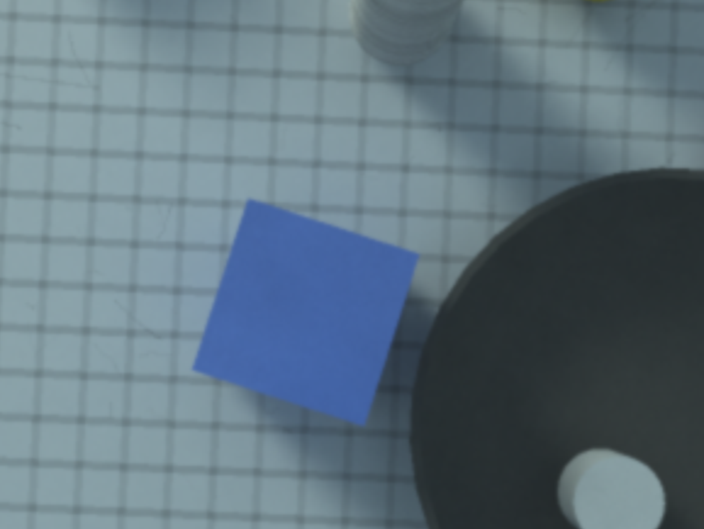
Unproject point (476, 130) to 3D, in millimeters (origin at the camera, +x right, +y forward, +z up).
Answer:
(40, 255, 43)

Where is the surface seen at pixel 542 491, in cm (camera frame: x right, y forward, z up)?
(6.0, 24.1, -7.2)

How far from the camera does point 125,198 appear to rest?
246 mm

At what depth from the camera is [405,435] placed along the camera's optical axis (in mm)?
244

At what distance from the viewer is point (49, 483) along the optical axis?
0.776ft

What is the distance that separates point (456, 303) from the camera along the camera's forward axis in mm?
223

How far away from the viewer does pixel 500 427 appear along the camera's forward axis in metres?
0.241

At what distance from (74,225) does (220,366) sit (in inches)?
3.27

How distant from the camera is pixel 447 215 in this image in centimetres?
25.2

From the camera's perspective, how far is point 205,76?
0.251 meters

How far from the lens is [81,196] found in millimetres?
245
